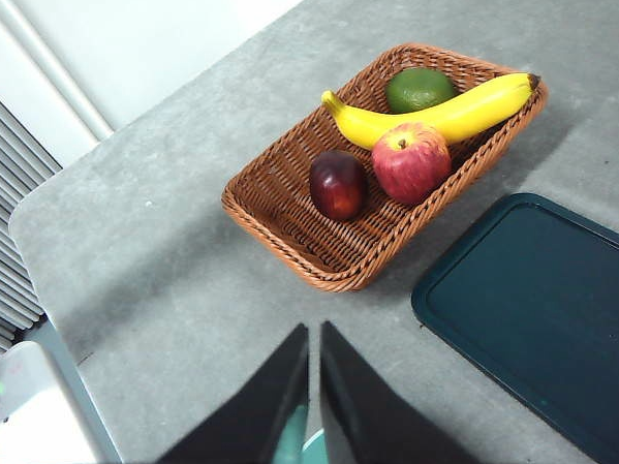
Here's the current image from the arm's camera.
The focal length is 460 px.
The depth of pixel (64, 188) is 659mm.
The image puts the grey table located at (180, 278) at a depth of 498mm.
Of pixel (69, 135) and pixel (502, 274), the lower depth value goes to pixel (502, 274).
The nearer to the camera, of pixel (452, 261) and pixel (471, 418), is pixel (471, 418).
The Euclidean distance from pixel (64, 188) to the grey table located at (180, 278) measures 284mm.
